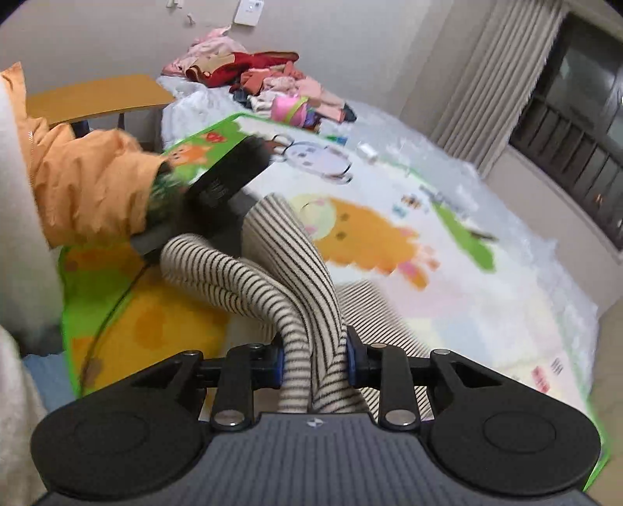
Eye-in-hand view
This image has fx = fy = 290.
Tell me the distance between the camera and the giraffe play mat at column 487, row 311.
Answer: 0.47 m
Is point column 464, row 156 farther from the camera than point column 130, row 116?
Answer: yes
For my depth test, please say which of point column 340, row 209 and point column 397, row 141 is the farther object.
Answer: point column 397, row 141
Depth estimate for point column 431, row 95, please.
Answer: 1.96 m
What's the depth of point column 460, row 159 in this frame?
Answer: 2.06 m
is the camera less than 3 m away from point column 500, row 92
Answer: yes
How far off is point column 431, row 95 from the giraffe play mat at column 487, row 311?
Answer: 2.19 m
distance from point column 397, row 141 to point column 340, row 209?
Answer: 0.83 m
